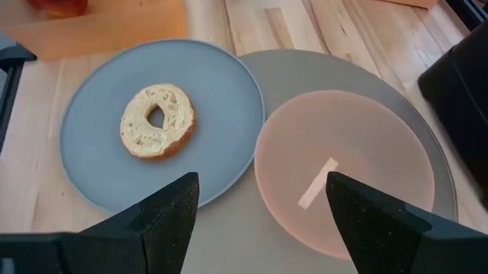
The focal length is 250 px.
Ignoring sideways offset, the grey plate at (116, 179) is ahead of the fingertips along the gripper's pointing direction by 7 inches.
With the gripper as reference, the bagel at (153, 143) sits to the left.
The lateral correction needed for the grey plate at (116, 179) is to the left.
